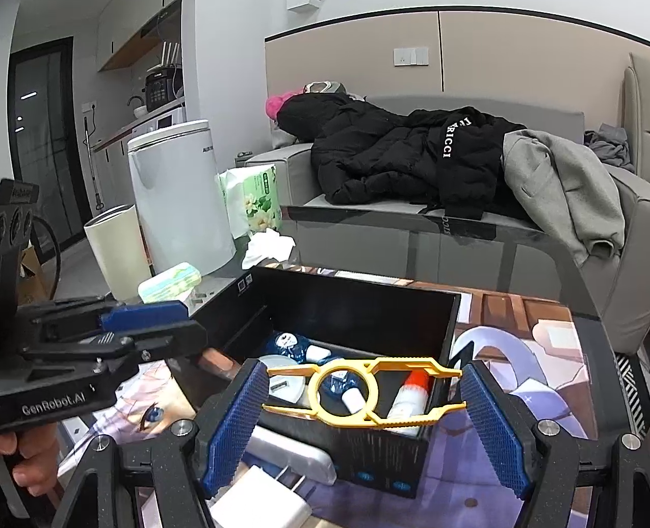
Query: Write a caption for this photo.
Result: A gripper with blue pads holds a yellow tool over an open black box on a living room table.
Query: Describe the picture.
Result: Blue-padded gripper jaws hold a yellow object above a black box of small items on a glossy table, with a grey sofa covered in clothes behind it and a kitchen area to the left.
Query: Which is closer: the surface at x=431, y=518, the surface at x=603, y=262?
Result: The surface at x=431, y=518
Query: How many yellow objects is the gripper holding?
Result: The gripper is holding one yellow object.
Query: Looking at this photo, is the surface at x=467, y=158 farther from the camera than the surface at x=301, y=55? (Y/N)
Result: N
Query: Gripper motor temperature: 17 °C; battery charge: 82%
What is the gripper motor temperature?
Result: 17 °C
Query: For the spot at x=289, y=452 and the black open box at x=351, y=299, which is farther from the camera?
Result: The black open box
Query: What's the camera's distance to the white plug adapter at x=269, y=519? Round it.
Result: Approximately 0.12 m
